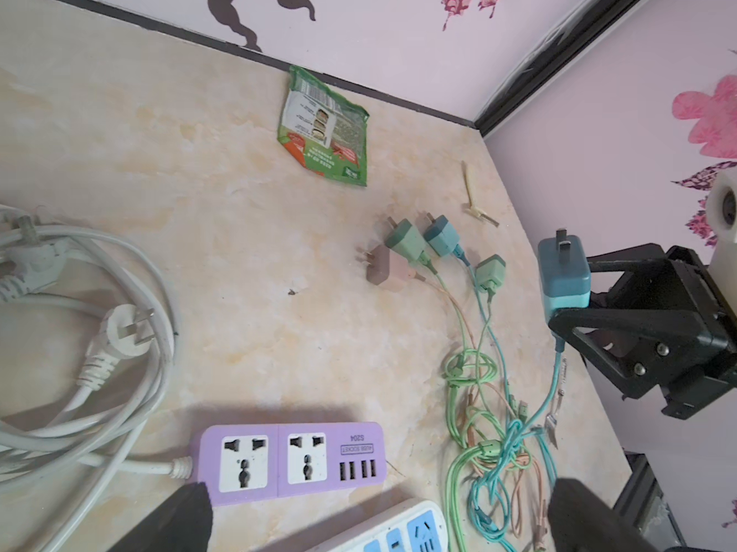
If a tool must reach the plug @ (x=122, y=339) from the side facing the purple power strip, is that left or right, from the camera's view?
right
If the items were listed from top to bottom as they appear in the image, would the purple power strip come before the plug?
no
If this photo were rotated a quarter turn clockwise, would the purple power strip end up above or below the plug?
below
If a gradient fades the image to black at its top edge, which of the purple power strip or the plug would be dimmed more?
the plug
